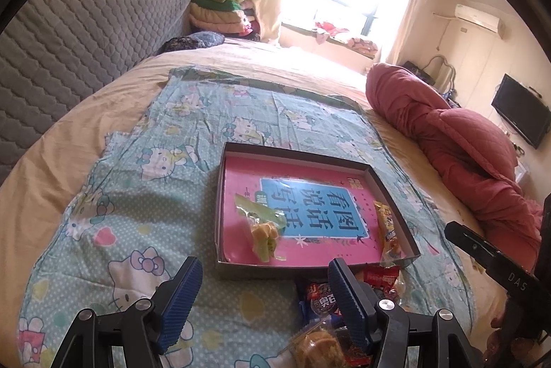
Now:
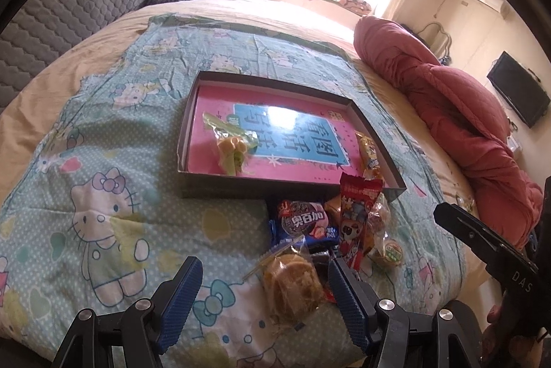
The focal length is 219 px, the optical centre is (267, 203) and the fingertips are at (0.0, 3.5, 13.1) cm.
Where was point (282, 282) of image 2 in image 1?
[312, 357]
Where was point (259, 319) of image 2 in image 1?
out of view
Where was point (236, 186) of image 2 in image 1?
[270, 272]
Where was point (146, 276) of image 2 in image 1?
[192, 353]
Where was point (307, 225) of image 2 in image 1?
[332, 305]
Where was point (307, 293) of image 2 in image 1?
[332, 363]
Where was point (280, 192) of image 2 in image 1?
[308, 273]
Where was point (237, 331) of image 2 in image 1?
out of view
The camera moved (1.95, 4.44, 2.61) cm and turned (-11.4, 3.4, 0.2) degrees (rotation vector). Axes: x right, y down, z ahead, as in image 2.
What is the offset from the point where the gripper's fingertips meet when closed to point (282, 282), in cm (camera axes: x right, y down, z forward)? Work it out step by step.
Match in image 1: (312, 357)
Lens distortion: too large to triangulate
Depth ≈ 16.2 cm
Right of the camera ≈ 1.1 cm
Down from the camera ≈ 6.1 cm
From the fingertips = (right, down, depth) - fingertips = (1.1, 6.1, 16.2) - (0.0, 3.5, 13.1) = (1.1, 2.6, 3.1) cm
Would closing now pinch that exact spot? no
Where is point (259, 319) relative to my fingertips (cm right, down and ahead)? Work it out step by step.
Match in image 1: out of view, so can't triangulate
Depth ≈ 16.3 cm
Right of the camera ≈ -0.7 cm
Down from the camera ≈ 9.6 cm
From the fingertips = (right, down, depth) - fingertips = (-0.7, 9.6, 16.3) - (0.0, 3.5, 13.1) = (-0.7, 6.1, 3.2) cm
Would closing now pinch that exact spot? no
